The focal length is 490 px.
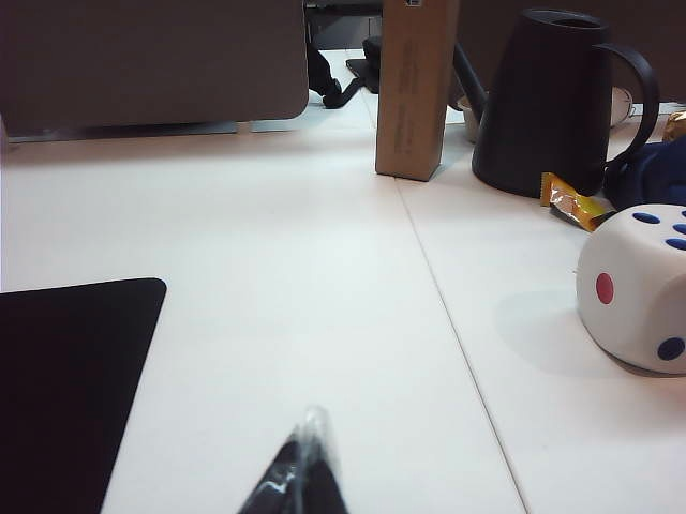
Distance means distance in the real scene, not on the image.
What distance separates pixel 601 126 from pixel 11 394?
556mm

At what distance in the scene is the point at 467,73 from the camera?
604mm

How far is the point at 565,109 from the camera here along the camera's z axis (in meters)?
0.491

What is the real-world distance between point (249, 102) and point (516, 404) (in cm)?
57.7

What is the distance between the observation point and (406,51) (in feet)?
1.681

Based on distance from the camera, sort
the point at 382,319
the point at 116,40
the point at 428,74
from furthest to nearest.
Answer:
the point at 116,40 > the point at 428,74 > the point at 382,319

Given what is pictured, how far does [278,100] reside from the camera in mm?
711

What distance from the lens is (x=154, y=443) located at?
0.266m

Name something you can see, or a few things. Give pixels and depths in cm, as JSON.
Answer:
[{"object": "black jug", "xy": [547, 102], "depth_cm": 49.4}, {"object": "snack wrapper", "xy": [573, 202], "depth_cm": 48.1}, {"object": "cardboard box", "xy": [413, 87], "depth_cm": 52.9}, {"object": "large white die", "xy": [638, 290], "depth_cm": 28.5}]

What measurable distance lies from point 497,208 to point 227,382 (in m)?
0.335

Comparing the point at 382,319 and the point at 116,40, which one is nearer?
the point at 382,319

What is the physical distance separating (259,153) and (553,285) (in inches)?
16.91

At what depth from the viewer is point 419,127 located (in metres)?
0.548

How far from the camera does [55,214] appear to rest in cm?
51.2

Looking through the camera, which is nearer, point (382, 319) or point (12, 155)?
point (382, 319)

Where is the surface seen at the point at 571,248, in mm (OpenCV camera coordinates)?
(199, -6, 438)

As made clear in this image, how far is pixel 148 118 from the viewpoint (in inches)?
27.89

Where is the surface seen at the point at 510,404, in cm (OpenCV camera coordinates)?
(9.4, 8.7, 28.6)
